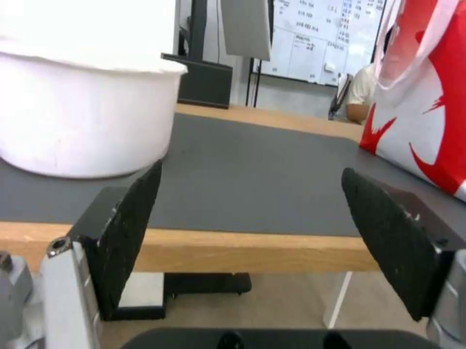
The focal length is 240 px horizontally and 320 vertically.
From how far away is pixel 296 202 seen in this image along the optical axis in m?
0.288

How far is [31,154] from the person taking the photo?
0.728 feet

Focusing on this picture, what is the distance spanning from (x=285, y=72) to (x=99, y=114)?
2928 mm

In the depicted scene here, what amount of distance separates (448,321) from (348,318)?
4.612ft

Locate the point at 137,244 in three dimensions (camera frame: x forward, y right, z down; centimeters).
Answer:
(10.5, -4.2, 2.3)

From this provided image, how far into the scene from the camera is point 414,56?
409 millimetres

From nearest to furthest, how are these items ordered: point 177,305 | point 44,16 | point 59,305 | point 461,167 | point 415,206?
point 59,305, point 415,206, point 461,167, point 44,16, point 177,305

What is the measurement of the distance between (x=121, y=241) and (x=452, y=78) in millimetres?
484

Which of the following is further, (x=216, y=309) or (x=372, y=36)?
(x=372, y=36)

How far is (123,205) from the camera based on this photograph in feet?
0.300

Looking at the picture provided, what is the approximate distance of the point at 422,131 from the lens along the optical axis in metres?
0.418

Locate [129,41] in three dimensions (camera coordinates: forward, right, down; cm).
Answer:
(72.8, -31.7, -31.4)

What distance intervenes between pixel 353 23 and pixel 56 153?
3418 millimetres

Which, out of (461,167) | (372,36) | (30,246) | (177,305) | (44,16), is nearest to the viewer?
(30,246)

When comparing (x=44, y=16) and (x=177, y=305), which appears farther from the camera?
(x=177, y=305)

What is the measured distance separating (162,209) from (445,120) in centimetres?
44.6

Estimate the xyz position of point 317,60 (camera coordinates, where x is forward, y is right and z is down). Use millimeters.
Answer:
(2946, 1076, -1087)

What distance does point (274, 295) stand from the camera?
1287 mm

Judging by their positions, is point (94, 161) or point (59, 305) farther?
point (94, 161)

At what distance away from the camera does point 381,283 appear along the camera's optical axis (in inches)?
60.61

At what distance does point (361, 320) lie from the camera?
1252mm

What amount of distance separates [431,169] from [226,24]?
1.789 m

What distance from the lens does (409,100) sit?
17.09 inches
